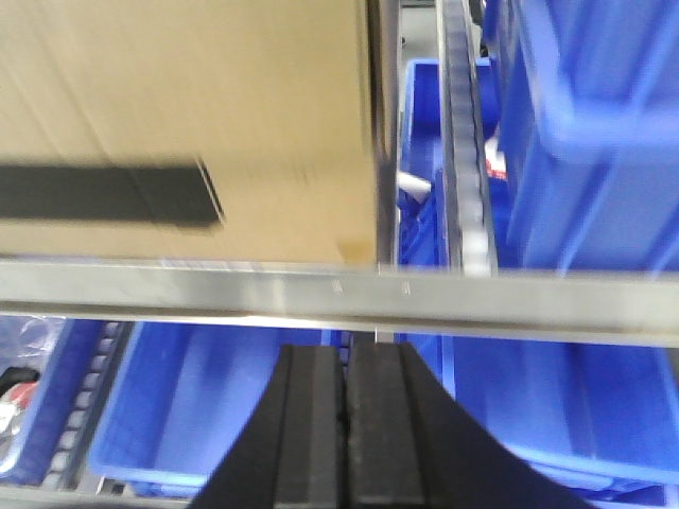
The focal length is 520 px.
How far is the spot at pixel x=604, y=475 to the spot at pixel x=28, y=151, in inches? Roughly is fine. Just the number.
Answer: 28
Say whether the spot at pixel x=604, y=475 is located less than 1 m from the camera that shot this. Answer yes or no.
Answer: Yes
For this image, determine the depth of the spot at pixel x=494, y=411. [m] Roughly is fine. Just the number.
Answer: 0.84
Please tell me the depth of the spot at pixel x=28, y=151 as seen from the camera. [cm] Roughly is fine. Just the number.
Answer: 32
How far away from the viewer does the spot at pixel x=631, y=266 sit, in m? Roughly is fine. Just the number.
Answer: 0.39
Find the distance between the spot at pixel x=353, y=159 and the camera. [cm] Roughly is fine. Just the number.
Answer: 31
